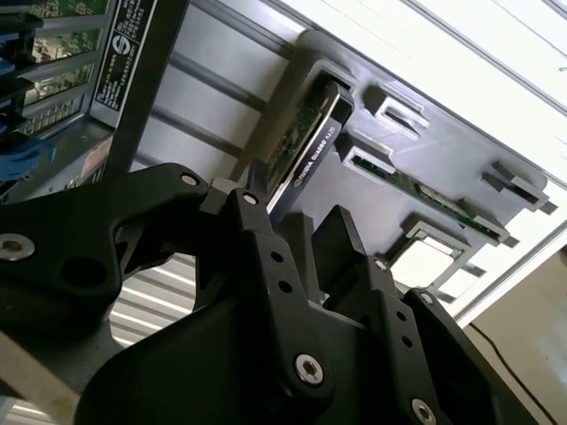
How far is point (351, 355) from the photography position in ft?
0.26

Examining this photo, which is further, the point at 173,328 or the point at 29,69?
the point at 29,69

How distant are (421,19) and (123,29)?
17.9cm

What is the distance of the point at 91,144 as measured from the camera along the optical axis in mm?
207

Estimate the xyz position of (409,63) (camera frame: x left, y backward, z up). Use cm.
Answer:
(-8.3, -22.8, 9.7)

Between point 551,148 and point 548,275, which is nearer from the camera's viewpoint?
point 551,148

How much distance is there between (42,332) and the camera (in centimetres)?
6.1

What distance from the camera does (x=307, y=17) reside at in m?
0.21

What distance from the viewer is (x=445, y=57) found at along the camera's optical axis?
226 mm

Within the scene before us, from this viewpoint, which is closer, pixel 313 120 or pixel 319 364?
pixel 319 364

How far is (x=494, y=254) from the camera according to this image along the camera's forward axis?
0.31 meters

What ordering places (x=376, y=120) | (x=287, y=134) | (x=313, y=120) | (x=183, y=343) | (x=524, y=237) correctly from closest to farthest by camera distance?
(x=183, y=343) < (x=313, y=120) < (x=287, y=134) < (x=376, y=120) < (x=524, y=237)

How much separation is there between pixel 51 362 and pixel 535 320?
205.0cm

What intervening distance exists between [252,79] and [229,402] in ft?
0.70

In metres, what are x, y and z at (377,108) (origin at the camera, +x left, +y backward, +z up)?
(-0.059, -0.217, 0.064)

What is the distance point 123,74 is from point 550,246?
0.37 m

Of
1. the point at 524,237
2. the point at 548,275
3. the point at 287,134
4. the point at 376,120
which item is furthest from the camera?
the point at 548,275

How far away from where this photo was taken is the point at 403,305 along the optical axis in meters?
0.10

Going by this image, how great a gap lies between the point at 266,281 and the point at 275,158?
0.15 metres

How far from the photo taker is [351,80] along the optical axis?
19.1 centimetres

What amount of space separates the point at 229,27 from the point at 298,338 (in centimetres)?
20.9

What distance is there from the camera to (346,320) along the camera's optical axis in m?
0.09

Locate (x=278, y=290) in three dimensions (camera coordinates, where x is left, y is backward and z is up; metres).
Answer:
(0.001, -0.076, -0.017)
